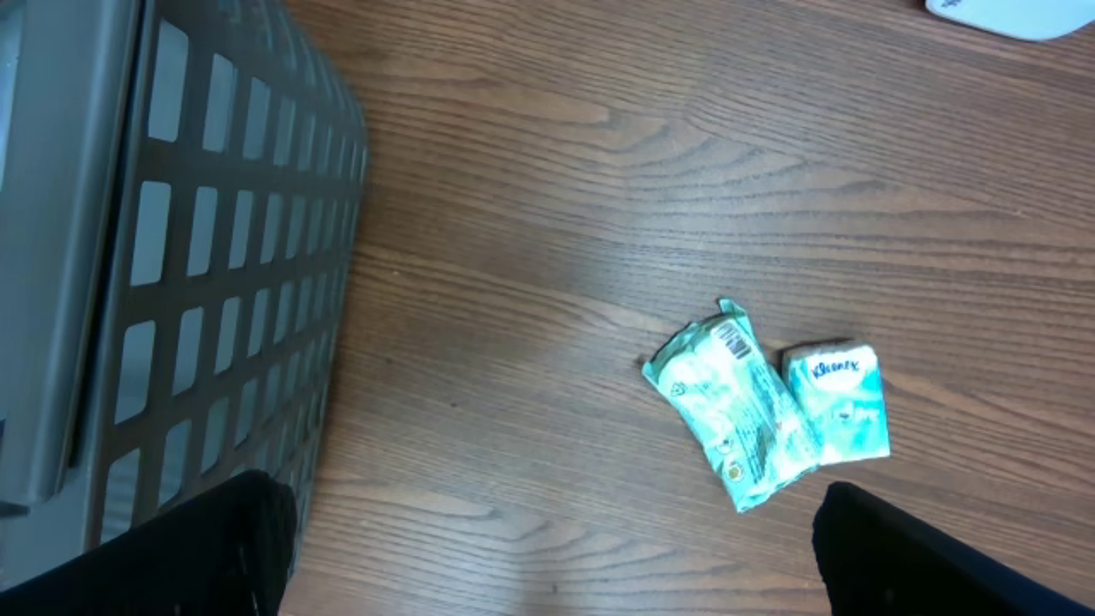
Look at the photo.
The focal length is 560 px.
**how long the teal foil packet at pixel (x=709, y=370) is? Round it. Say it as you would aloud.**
five inches

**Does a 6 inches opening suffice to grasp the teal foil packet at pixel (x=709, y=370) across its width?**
yes

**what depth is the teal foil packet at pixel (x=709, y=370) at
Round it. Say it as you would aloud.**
fourteen inches

